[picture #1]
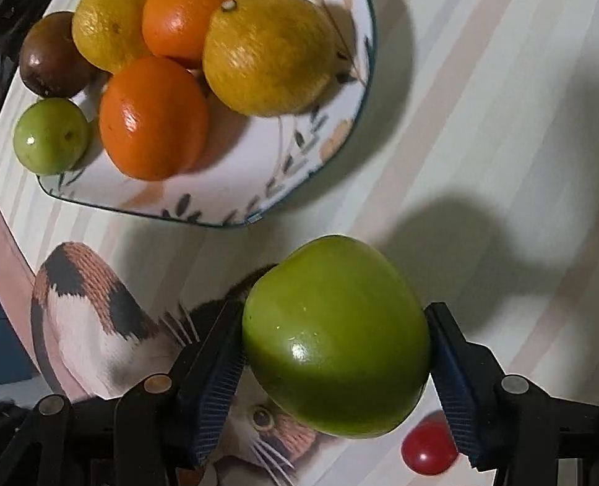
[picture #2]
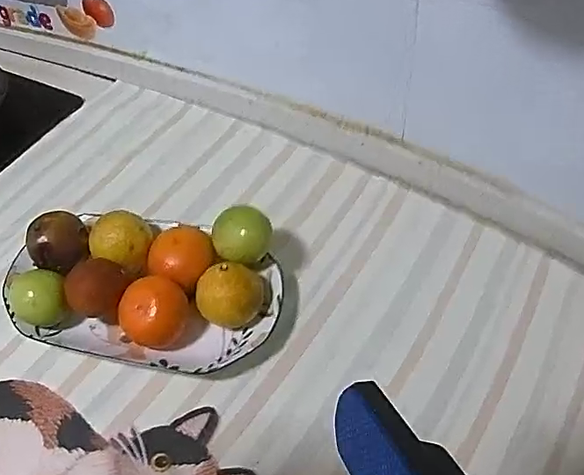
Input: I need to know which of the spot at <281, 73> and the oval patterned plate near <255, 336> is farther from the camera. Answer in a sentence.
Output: Of the spot at <281, 73> and the oval patterned plate near <255, 336>, the one farther from the camera is the spot at <281, 73>.
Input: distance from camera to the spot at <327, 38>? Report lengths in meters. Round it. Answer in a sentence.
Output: Along the camera's viewing axis, the spot at <327, 38> is 0.54 meters out.
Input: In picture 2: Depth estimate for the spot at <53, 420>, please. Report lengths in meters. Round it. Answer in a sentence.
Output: The depth at the spot at <53, 420> is 0.43 meters.
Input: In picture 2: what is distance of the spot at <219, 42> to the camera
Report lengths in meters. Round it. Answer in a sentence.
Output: The camera is separated from the spot at <219, 42> by 0.62 meters.
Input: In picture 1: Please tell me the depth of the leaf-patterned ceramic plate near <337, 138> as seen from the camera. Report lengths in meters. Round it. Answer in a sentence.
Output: The camera's distance to the leaf-patterned ceramic plate near <337, 138> comes out to 0.15 meters.
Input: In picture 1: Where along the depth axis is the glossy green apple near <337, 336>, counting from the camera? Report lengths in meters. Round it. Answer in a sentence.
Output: By my estimate, the glossy green apple near <337, 336> is 0.09 meters from the camera.
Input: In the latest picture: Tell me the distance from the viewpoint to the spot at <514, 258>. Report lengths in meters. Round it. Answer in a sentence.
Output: The distance between the lens and the spot at <514, 258> is 0.55 meters.
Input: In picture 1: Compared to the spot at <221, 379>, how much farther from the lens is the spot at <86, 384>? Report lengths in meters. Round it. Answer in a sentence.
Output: Compared with the spot at <221, 379>, the spot at <86, 384> is farther from the lens by 0.16 meters.
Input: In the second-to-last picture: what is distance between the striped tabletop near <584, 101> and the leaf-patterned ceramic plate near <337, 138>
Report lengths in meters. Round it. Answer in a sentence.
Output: Going straight from the striped tabletop near <584, 101> to the leaf-patterned ceramic plate near <337, 138> covers 0.12 meters.
